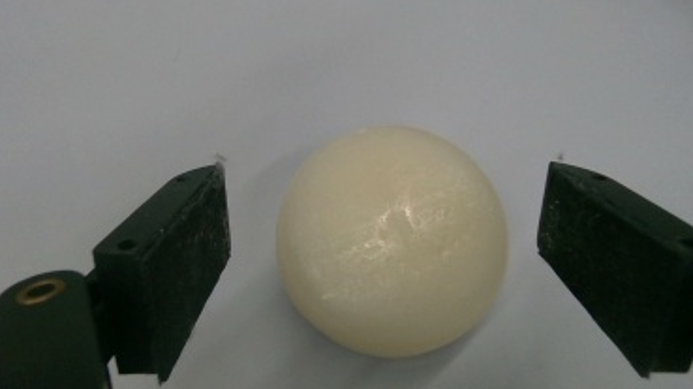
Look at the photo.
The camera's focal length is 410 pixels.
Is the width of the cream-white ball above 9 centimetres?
no
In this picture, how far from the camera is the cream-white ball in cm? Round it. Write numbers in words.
eleven centimetres
